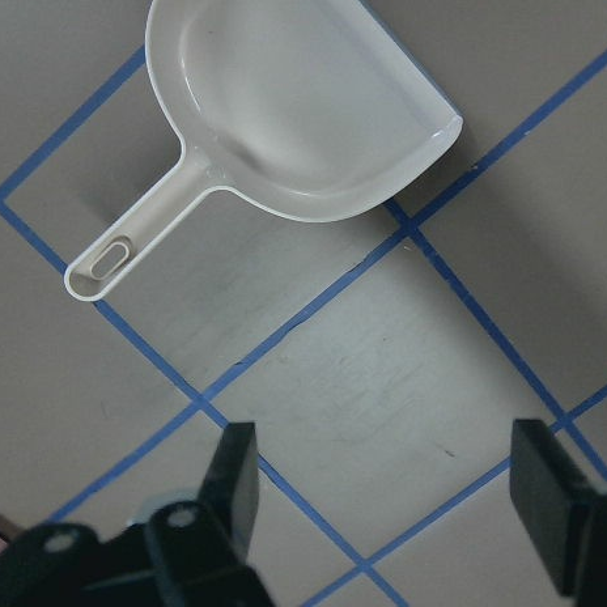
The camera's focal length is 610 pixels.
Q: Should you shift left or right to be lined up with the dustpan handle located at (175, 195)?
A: left
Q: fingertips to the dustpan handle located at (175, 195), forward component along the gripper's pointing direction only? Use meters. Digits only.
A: 0.281
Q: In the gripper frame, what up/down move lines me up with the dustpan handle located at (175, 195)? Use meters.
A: 0.049 up
